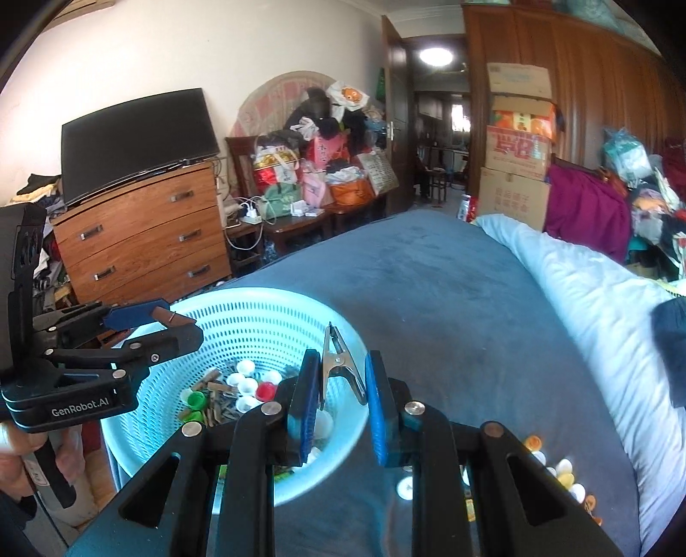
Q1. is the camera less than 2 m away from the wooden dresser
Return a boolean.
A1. True

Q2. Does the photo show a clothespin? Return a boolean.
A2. True

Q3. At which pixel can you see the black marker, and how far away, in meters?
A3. This image doesn't seem to have a black marker in it.

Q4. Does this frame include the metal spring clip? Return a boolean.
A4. True

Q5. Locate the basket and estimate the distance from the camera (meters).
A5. (x=257, y=300), 0.41 m

